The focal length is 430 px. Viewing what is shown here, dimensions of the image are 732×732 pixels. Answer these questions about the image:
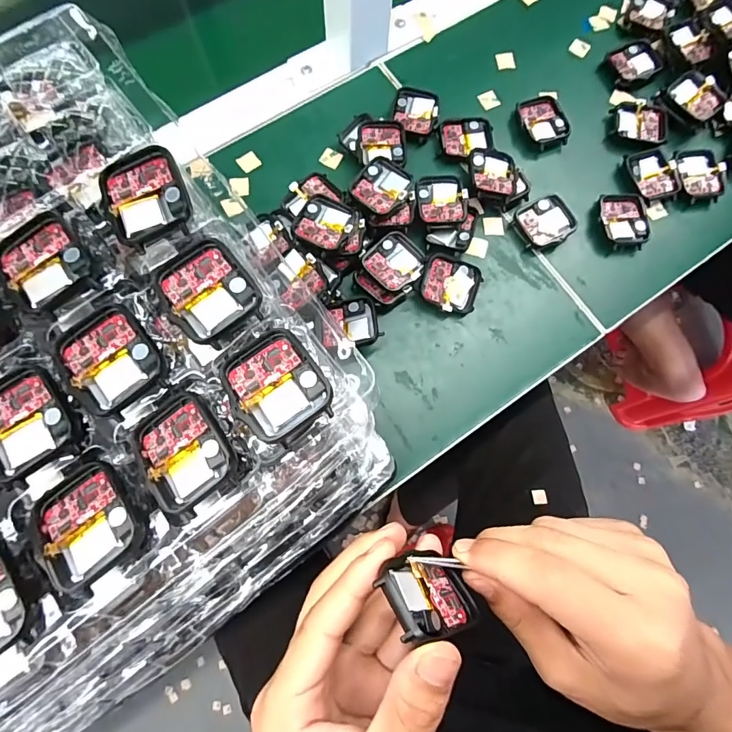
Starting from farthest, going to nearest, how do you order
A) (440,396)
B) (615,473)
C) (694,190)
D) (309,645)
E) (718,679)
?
(615,473)
(694,190)
(440,396)
(718,679)
(309,645)

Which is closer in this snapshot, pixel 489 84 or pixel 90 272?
pixel 90 272

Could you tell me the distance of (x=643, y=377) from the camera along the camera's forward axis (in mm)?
877

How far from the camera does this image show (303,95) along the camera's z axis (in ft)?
1.190

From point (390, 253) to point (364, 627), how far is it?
23.8cm

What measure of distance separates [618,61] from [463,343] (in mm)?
298

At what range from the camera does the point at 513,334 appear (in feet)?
1.060

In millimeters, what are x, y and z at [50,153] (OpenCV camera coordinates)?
(-162, -109, 219)

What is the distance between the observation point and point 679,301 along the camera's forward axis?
45.95 inches

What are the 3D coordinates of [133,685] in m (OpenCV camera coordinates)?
(-0.127, 0.175, 0.234)

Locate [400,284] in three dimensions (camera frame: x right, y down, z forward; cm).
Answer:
(2.5, -5.9, 31.0)

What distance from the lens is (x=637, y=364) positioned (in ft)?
2.902

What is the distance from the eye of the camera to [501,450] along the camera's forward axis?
535 mm

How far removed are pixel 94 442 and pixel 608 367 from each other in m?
1.173

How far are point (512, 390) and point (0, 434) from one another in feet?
0.958

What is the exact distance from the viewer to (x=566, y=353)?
0.320m

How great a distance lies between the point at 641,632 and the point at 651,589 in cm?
2.0

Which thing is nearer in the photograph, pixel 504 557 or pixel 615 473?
pixel 504 557

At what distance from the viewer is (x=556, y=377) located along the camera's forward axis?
107.5 centimetres

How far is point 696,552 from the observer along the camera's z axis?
1034 mm

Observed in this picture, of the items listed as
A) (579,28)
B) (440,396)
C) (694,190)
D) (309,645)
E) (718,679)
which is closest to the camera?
(309,645)

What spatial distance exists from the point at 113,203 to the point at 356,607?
0.215 meters
